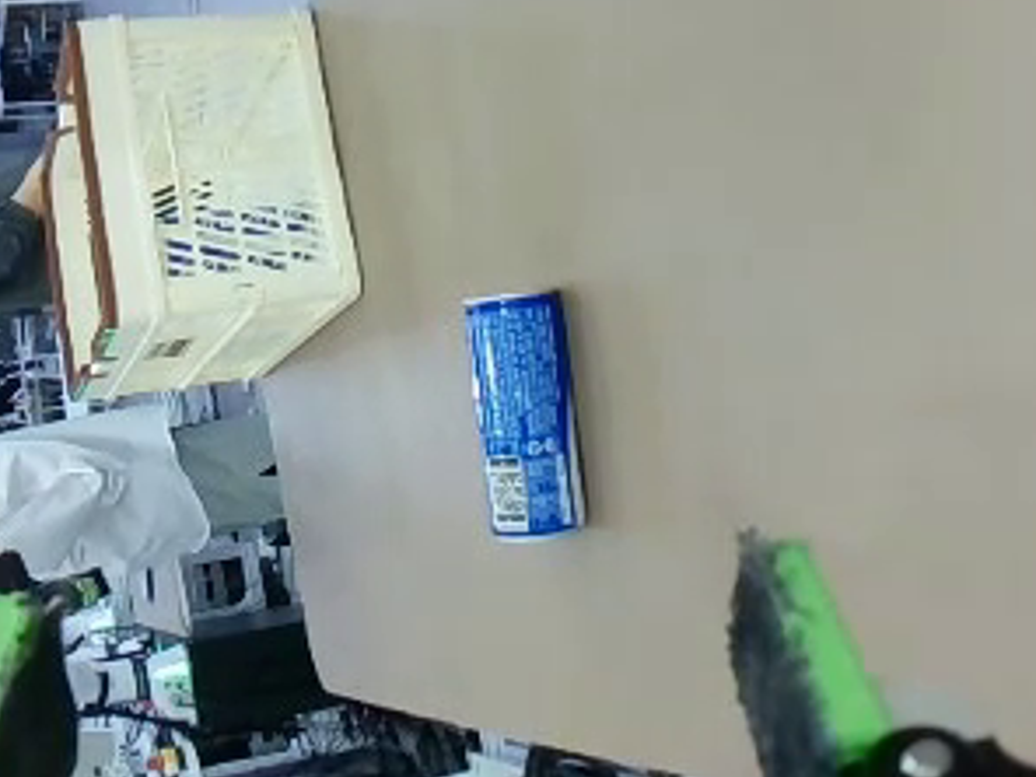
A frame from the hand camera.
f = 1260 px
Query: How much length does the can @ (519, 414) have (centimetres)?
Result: 13.3
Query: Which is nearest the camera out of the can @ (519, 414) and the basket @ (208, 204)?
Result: can
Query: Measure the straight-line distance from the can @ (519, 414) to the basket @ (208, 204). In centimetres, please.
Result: 38.6
